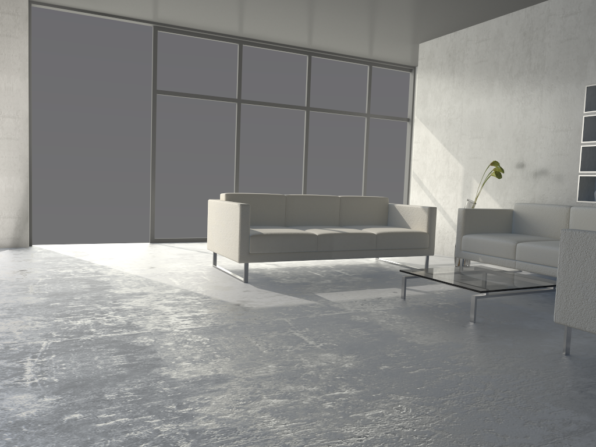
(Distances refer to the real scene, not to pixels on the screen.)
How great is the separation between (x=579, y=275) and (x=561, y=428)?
0.85 metres

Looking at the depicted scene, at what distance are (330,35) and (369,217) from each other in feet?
7.90

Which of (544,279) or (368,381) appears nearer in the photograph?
(368,381)

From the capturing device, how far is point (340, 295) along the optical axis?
3.55 metres

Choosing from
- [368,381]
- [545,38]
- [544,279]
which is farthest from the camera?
[545,38]

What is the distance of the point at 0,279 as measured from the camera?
3.68 m

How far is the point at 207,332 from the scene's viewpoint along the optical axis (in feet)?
8.43

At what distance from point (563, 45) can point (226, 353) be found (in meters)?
4.11

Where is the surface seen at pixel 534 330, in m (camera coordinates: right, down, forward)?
(1.29, 0.59, 2.83)

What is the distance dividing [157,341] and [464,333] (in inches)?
61.5

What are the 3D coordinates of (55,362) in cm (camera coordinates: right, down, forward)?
(-98, 56, 208)

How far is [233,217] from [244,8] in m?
2.49

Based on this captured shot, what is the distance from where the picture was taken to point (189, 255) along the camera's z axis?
202 inches

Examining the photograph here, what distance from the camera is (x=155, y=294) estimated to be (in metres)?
3.36

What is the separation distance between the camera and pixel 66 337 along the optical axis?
7.92 feet

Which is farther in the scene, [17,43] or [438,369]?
[17,43]

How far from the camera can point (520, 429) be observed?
164 centimetres

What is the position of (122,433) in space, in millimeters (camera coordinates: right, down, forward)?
(-519, 622, 1525)

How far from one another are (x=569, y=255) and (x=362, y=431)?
1.35 meters

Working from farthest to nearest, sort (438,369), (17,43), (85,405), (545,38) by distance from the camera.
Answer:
(17,43), (545,38), (438,369), (85,405)

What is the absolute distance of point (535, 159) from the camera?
4813 mm

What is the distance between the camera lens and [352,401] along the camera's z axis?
1.81 metres
